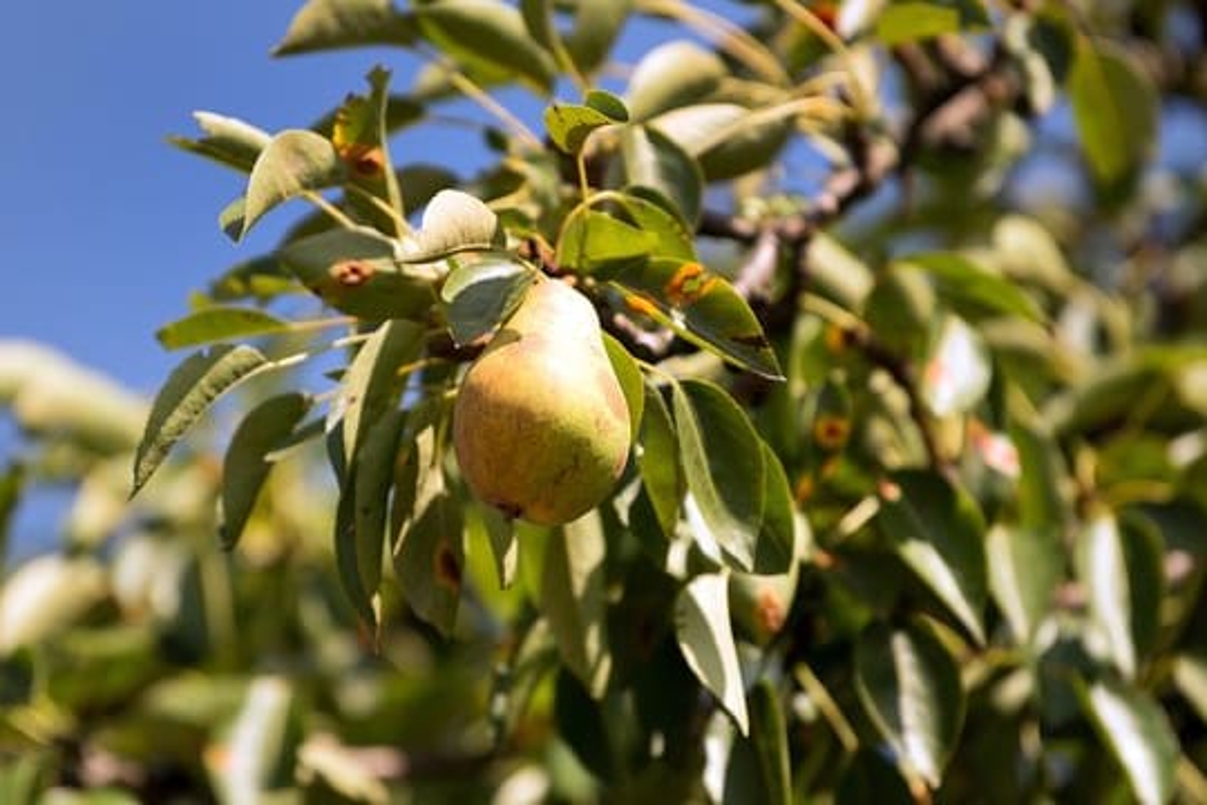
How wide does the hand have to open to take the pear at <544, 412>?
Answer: About 5.7 cm.
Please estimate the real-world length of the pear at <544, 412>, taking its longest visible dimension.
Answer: About 8.1 cm.
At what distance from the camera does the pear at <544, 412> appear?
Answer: About 79.2 cm.
